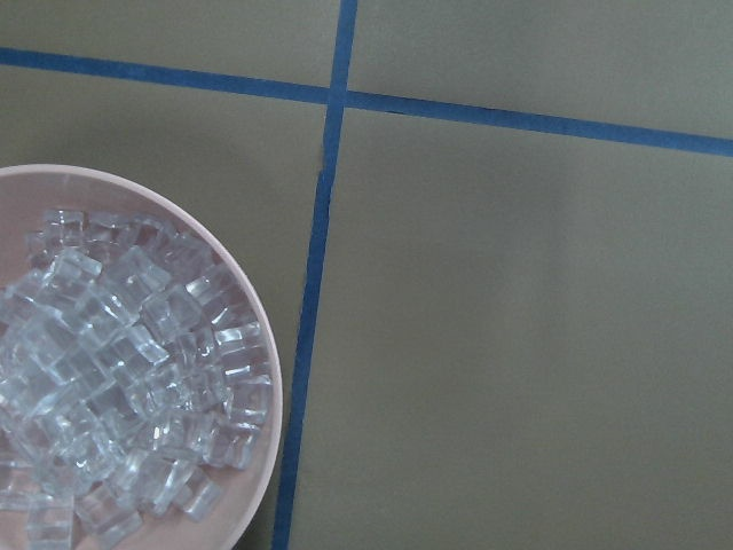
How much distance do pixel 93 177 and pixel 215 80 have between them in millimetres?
122

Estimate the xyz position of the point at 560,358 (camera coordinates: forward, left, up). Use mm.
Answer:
(321, -117, -52)

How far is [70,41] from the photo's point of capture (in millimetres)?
316

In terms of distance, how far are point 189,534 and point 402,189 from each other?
219mm

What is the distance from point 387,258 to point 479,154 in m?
0.083

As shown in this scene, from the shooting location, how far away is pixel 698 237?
31.9cm

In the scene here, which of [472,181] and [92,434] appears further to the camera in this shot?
[472,181]

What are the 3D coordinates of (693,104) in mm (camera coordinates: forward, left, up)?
(317, -196, 101)

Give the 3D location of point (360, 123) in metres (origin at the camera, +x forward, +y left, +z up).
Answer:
(0.317, 0.005, 0.090)

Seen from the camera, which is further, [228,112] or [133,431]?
[228,112]

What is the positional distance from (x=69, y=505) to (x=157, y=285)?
0.403 ft

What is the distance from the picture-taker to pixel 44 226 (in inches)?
10.71

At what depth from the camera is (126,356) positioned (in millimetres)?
265

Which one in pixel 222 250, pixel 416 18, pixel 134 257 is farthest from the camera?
pixel 416 18

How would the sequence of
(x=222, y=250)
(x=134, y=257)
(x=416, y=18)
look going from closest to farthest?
(x=222, y=250), (x=134, y=257), (x=416, y=18)

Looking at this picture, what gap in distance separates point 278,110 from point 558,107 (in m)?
0.167

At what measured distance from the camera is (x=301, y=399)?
321 mm

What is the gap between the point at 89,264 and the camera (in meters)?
0.269

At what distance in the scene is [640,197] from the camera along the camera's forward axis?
0.319 metres

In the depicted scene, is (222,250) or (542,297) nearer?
(222,250)

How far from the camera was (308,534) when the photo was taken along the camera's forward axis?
32.3 centimetres

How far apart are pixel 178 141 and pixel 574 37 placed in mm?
245

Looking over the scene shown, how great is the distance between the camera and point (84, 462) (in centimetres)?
26.8
